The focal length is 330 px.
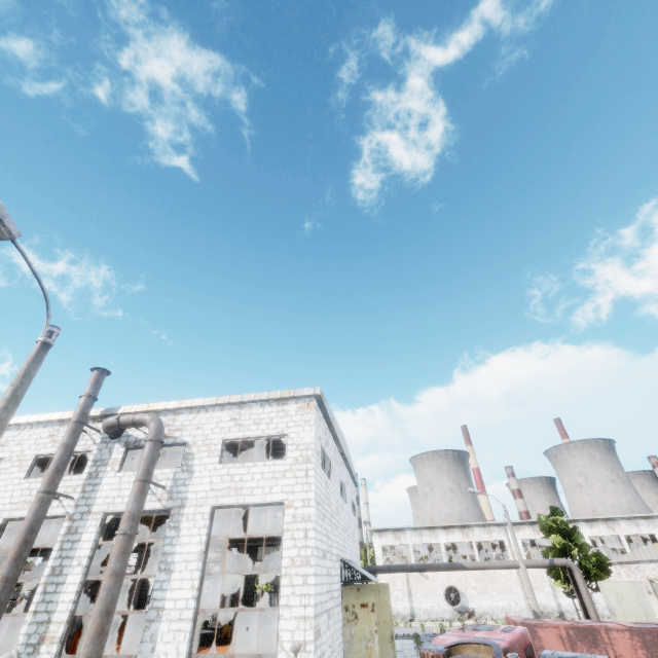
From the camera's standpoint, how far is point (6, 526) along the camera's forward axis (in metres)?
13.5

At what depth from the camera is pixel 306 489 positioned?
12312 mm

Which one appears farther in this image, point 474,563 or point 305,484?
point 474,563

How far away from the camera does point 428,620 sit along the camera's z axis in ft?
129

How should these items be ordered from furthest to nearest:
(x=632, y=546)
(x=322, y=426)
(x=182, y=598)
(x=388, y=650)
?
1. (x=632, y=546)
2. (x=388, y=650)
3. (x=322, y=426)
4. (x=182, y=598)

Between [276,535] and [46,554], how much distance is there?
31032mm

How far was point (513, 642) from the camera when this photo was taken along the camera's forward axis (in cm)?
941

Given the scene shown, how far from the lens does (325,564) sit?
12680 millimetres

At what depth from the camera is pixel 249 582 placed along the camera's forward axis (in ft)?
85.5

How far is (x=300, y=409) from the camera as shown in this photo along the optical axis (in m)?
14.3

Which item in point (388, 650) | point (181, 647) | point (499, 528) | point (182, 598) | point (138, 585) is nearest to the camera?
point (181, 647)

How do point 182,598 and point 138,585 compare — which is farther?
point 138,585

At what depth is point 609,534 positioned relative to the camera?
41.8 meters

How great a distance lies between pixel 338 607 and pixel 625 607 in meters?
20.2

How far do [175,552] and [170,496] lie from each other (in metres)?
2.01

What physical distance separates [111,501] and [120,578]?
346 cm

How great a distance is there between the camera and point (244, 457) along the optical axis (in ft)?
74.9

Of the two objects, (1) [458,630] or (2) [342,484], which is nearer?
(1) [458,630]

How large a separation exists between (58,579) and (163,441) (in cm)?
558

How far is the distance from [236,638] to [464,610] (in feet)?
106

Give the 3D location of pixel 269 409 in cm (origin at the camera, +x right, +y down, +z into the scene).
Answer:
(-261, 356, 1452)

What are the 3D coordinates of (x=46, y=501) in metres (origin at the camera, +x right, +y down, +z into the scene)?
(-10.78, 6.58, 12.57)

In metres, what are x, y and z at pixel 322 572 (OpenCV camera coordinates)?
(-0.24, 8.87, 12.00)
